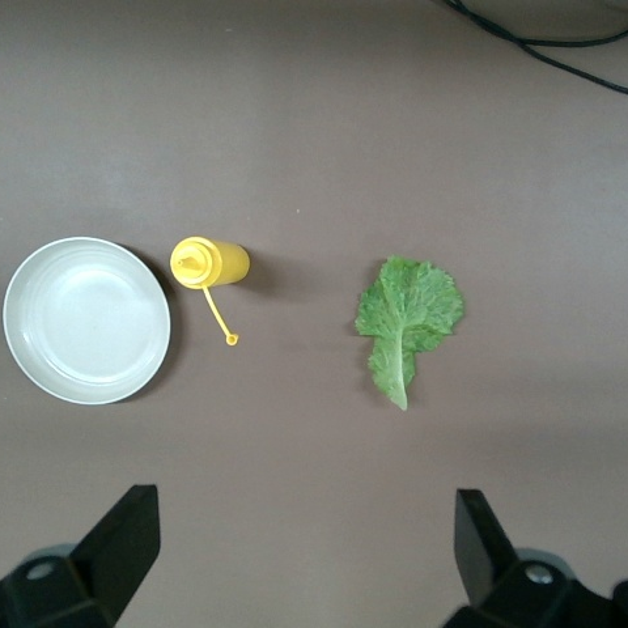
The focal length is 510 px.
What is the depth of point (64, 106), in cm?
58.7
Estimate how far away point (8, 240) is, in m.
0.606
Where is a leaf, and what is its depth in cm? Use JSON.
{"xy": [412, 306], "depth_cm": 58.5}
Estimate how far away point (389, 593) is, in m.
0.646
